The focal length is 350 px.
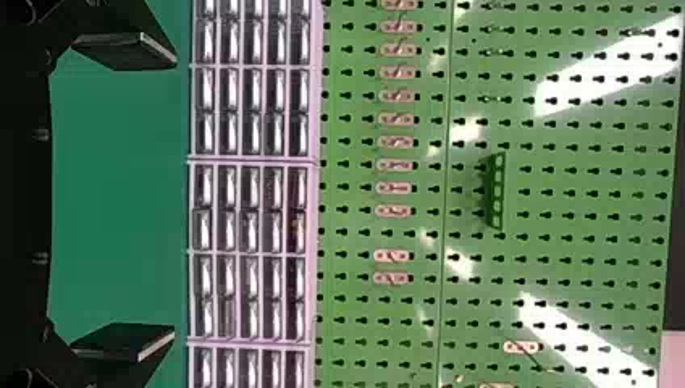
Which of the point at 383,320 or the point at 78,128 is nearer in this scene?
the point at 78,128

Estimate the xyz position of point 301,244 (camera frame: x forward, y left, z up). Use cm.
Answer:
(61.7, 7.6, -8.4)

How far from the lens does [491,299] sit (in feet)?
2.530

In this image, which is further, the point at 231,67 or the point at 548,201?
the point at 548,201

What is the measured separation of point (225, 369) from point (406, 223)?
45.7cm

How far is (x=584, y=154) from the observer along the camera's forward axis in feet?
2.469

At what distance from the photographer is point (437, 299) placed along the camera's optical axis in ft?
2.531

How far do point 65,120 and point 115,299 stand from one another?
222 millimetres

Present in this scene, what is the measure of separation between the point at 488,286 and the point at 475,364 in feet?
0.590

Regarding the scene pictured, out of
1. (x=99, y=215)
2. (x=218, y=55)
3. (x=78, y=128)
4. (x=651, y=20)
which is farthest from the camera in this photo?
(x=651, y=20)

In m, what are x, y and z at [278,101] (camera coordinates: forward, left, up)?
(0.608, 0.114, 0.168)

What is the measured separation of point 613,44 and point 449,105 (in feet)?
1.224

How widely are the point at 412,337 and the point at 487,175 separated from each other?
0.392 meters

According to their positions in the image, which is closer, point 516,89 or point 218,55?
point 218,55

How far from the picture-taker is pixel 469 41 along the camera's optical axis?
748 mm

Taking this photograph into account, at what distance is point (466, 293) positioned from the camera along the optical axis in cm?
76.9

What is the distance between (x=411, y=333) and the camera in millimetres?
776

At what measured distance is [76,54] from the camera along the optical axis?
0.363 meters

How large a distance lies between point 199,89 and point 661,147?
37.80 inches

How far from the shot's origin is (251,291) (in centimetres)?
62.4

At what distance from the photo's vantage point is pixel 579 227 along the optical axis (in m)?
0.759

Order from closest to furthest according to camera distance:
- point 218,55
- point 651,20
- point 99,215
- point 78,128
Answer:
point 78,128 → point 99,215 → point 218,55 → point 651,20

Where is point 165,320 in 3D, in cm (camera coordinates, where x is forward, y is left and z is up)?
(55.5, 28.6, -19.8)
